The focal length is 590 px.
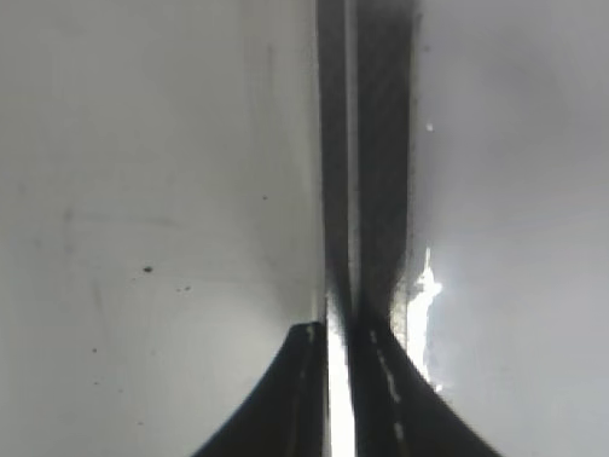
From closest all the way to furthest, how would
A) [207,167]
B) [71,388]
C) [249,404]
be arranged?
[249,404] → [207,167] → [71,388]

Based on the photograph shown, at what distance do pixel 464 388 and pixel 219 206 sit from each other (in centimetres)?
6.5

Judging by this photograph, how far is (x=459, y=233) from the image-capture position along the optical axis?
111 mm

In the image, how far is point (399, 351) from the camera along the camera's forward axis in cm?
10.3

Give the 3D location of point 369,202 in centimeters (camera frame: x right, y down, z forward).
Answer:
(1.2, -0.5, 10.9)

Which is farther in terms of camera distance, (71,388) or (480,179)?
(71,388)

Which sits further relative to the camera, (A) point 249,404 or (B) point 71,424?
(B) point 71,424

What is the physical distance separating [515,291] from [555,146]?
0.030 metres

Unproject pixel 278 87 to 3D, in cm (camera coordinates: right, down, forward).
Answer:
(-0.4, -2.4, 10.2)

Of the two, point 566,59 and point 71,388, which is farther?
point 71,388

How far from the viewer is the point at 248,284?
0.119 metres

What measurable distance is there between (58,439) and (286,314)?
0.063 meters

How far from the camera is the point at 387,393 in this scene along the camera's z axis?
8.9 cm

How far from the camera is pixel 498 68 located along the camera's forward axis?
0.098m

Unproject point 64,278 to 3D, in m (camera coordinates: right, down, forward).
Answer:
(-0.048, 0.010, 0.121)

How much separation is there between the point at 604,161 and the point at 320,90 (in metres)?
0.052

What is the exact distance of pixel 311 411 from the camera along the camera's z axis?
8.9 cm

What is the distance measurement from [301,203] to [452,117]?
3.1 centimetres

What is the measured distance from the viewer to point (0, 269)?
0.397 ft

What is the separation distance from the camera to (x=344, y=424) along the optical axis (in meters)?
0.131

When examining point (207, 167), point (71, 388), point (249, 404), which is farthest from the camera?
point (71, 388)

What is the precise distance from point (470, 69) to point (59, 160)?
2.93 inches

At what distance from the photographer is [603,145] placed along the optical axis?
0.103m
